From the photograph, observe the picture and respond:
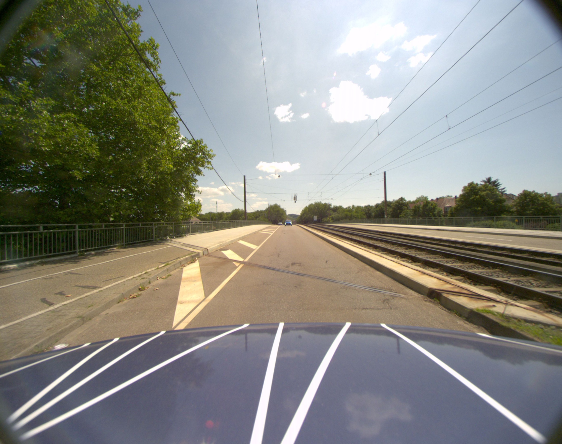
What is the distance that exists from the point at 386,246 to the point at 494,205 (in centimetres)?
7481

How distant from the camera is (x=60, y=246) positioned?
7993mm

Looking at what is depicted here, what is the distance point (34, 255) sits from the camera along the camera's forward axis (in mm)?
7594

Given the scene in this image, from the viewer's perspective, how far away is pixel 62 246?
797 centimetres

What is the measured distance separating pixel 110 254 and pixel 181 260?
385 cm

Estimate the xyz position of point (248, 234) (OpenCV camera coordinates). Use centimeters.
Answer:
(-339, 103, 1995)

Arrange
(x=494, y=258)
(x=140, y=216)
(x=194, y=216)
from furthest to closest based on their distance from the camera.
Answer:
(x=194, y=216)
(x=140, y=216)
(x=494, y=258)

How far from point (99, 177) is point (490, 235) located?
24617mm

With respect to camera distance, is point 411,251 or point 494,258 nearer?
point 494,258

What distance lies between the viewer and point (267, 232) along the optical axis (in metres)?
26.6

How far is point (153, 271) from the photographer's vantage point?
6.07 metres

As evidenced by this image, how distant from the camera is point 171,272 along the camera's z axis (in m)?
6.36

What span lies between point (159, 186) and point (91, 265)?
266 inches

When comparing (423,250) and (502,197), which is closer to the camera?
(423,250)

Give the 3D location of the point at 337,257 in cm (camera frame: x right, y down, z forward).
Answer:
(225, 132, 798)

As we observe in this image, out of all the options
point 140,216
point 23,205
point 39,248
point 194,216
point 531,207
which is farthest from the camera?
point 531,207

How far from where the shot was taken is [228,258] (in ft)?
29.6

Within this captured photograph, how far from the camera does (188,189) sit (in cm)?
1398

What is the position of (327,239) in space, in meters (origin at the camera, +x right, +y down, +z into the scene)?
(3.00, 0.98, 13.17)

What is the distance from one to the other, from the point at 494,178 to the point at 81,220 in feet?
376

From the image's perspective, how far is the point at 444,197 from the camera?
254 ft

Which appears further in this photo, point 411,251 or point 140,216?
point 140,216

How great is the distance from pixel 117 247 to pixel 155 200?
10.7ft
